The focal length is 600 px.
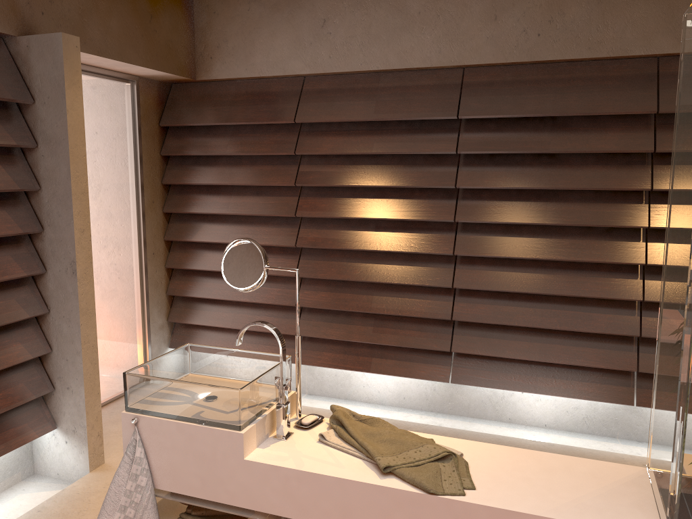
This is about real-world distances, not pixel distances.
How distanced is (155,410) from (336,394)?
2.27 m

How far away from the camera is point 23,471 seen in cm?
291

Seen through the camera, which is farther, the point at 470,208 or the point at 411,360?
the point at 411,360

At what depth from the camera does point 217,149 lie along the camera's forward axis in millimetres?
3837

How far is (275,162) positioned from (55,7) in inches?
57.0

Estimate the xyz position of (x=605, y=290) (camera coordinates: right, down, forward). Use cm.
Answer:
(136, 17, 315)

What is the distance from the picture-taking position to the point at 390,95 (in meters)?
3.47

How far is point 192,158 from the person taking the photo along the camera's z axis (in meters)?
4.00

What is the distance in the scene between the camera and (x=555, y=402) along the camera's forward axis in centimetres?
348

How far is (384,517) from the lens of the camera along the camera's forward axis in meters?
1.58

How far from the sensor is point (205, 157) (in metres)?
3.97

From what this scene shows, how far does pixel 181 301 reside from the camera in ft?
13.7

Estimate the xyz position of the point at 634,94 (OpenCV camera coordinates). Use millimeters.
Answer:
(1450, -829, 3008)

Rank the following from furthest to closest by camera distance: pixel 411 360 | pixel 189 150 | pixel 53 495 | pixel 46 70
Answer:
pixel 189 150, pixel 411 360, pixel 53 495, pixel 46 70

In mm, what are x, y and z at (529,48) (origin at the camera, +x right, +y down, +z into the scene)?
(972, -1119, 3175)

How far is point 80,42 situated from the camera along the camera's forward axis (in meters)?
2.97

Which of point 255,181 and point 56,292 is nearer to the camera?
point 56,292

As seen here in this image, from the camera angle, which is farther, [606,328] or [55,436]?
[606,328]

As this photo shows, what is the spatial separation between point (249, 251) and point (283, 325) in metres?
1.89

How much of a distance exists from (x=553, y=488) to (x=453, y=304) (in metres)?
2.04

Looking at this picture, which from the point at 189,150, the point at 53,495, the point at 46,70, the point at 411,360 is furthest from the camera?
the point at 189,150

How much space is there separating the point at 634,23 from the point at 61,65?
2714mm

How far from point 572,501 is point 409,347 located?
208cm
